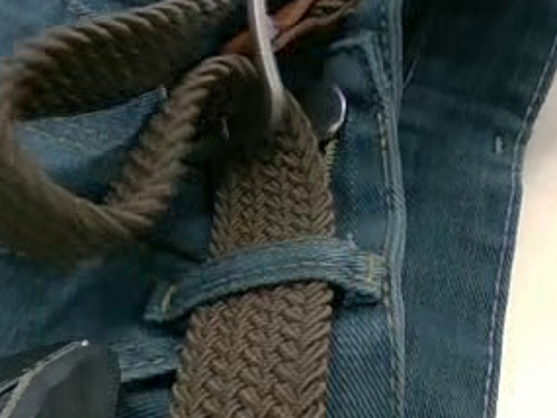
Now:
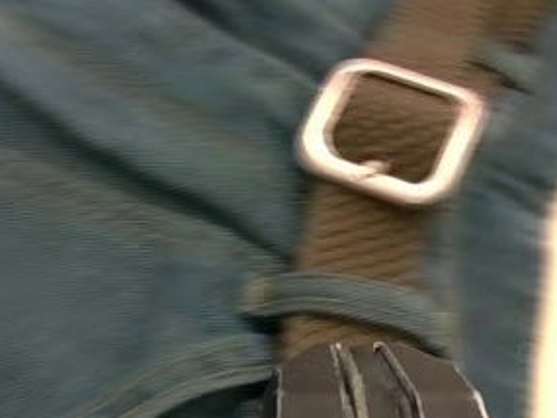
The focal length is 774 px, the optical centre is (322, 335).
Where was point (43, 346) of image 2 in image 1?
out of view
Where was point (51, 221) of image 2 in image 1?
out of view
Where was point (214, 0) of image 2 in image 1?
out of view
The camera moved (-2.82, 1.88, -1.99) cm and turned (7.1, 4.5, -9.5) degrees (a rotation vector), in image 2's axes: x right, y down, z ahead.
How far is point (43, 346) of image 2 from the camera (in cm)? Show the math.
In image 1: out of view, so can't triangulate
Depth ≈ 16.5 cm
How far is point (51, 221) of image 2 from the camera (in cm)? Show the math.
In image 1: out of view, so can't triangulate
Depth ≈ 18.2 cm
